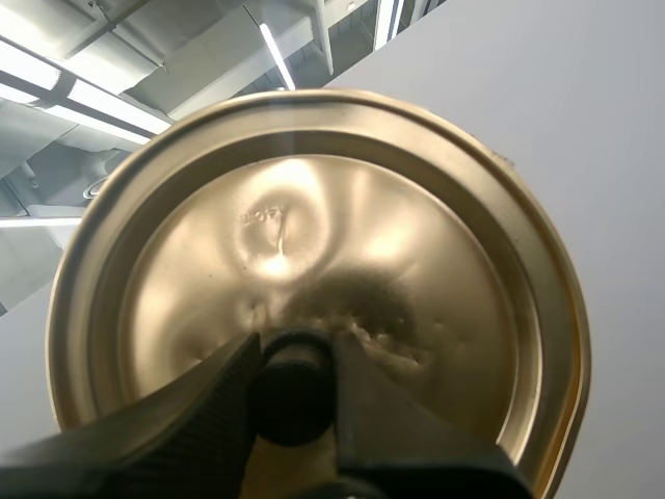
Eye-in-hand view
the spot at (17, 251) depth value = 84.7 inches.
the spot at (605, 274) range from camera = 12.7 inches.
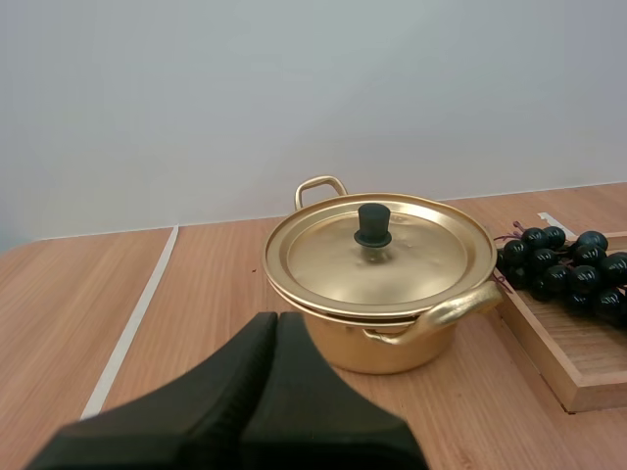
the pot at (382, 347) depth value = 9.6 inches.
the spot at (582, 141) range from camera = 18.8 inches.
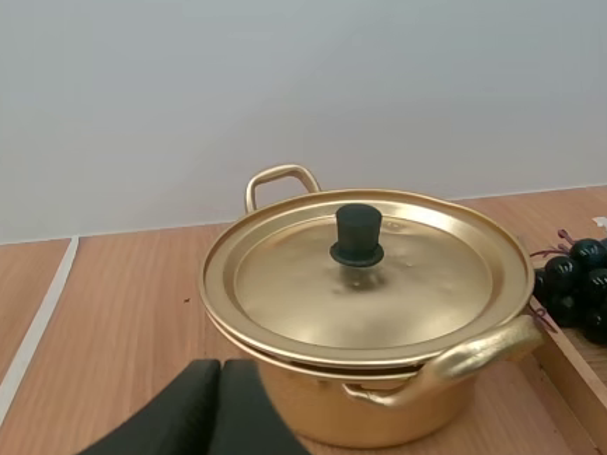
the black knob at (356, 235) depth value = 10.8 inches.
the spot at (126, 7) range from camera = 15.7 inches.
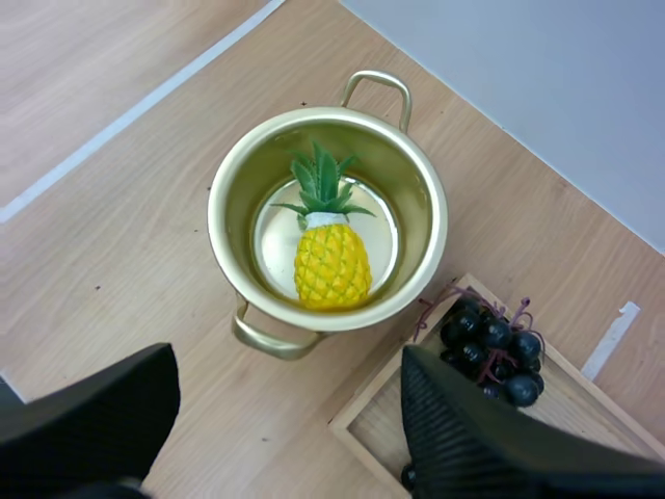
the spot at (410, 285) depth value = 10.5 inches.
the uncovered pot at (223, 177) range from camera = 11.0 inches.
